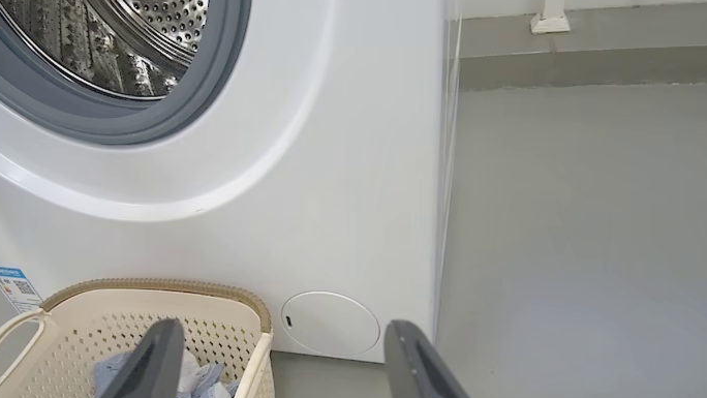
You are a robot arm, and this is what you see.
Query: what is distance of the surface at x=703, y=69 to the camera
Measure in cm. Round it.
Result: The depth is 103 cm.
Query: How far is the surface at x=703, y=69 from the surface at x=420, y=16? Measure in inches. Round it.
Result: About 36 in.
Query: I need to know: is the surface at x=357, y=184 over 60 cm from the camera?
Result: no
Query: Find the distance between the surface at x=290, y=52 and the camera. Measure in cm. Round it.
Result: The surface at x=290, y=52 sits about 37 cm away.
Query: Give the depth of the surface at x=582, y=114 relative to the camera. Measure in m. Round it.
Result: 0.99 m, roughly.
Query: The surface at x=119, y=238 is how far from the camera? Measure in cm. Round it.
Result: Around 50 cm.
